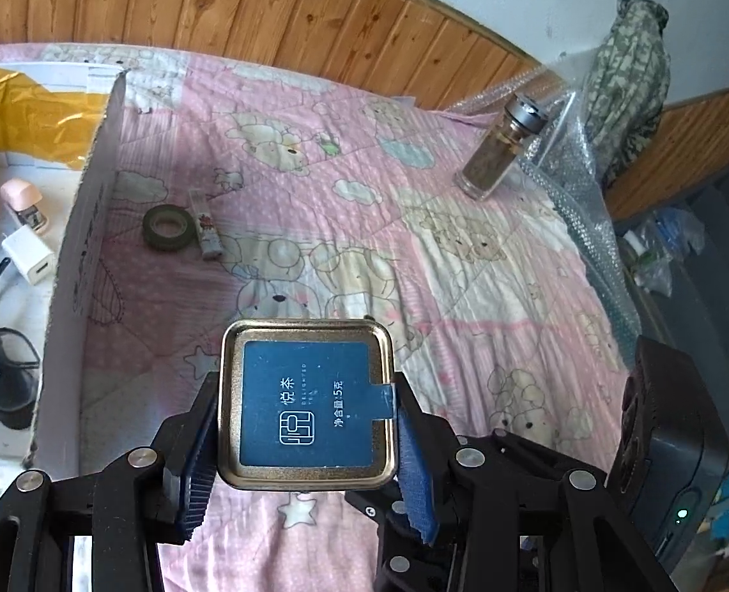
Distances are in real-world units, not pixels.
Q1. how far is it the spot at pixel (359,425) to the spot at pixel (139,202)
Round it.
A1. That's roughly 31 cm.

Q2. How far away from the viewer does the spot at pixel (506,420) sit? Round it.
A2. Maybe 37 cm.

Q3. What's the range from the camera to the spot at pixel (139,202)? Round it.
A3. Close to 31 cm.

